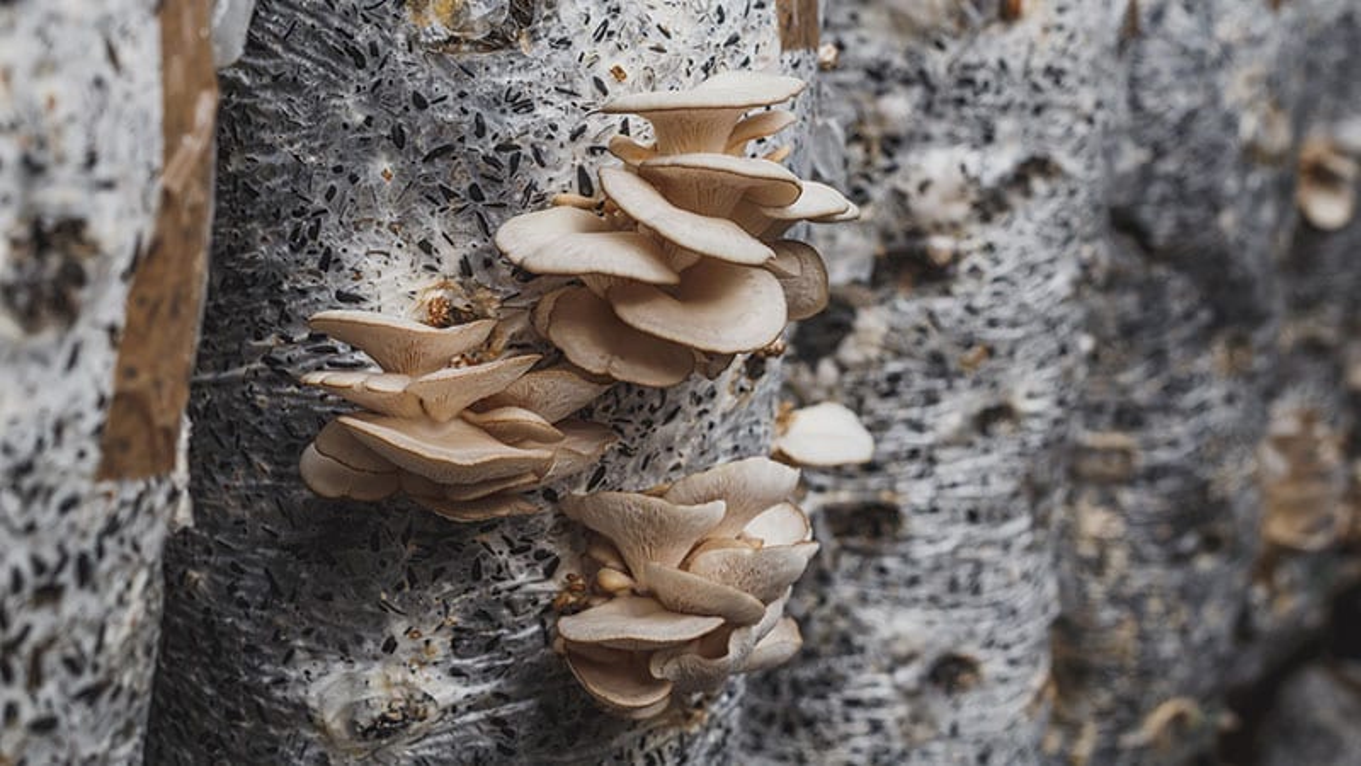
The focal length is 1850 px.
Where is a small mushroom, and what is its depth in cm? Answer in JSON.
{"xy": [402, 339], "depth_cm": 77.9}
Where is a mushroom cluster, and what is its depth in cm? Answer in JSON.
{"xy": [683, 239], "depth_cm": 75.9}
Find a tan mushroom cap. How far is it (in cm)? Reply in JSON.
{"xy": [444, 448], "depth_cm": 76.9}
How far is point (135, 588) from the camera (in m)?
0.736
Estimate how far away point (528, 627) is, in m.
0.920
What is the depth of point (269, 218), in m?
0.857
